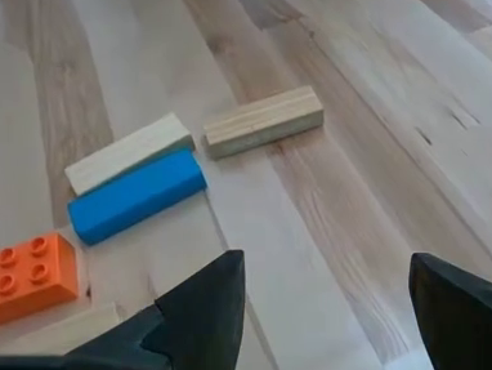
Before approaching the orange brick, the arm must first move 0.15 metres left and 0.06 metres down.
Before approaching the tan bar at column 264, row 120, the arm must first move 0.03 metres left and 0.01 metres up.
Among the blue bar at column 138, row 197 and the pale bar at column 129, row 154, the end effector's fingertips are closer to the blue bar.
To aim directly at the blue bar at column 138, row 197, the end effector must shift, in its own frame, down.
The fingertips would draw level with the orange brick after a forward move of 0.08 metres.
